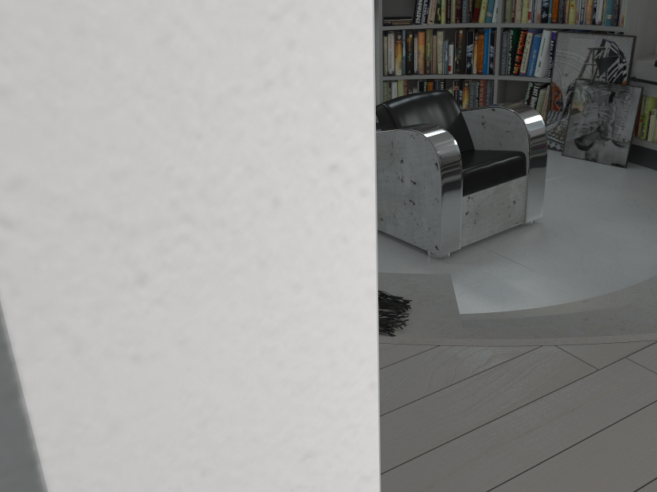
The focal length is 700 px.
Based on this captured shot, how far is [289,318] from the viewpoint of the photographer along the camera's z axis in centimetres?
31

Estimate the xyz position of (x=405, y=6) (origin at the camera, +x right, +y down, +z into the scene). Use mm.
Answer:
(629, -1962, 5722)

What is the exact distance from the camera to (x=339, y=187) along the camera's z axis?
0.30 meters

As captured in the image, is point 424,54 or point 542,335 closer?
point 542,335

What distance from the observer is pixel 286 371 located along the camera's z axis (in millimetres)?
316

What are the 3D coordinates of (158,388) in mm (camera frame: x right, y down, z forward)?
(-69, 58, 283)

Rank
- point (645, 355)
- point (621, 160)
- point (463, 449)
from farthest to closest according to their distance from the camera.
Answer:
point (621, 160) → point (645, 355) → point (463, 449)

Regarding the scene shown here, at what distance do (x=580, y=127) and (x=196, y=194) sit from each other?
5.21 metres

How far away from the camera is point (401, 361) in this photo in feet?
5.07

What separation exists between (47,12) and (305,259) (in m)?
0.14

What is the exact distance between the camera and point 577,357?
1537 millimetres

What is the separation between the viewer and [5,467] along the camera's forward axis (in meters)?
0.26

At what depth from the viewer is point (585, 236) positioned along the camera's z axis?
3.83 m

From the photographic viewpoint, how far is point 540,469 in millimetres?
1226

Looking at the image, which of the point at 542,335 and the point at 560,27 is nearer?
the point at 542,335

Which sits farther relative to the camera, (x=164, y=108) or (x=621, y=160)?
(x=621, y=160)

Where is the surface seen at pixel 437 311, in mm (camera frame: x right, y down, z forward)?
(322, 193, 2096)

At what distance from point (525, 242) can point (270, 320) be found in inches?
144

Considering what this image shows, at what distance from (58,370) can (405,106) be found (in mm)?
3792

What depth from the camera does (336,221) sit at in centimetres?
30

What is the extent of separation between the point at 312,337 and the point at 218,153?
0.10m

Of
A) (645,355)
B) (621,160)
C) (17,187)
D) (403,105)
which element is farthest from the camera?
(621,160)

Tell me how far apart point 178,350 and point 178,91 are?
0.34 feet
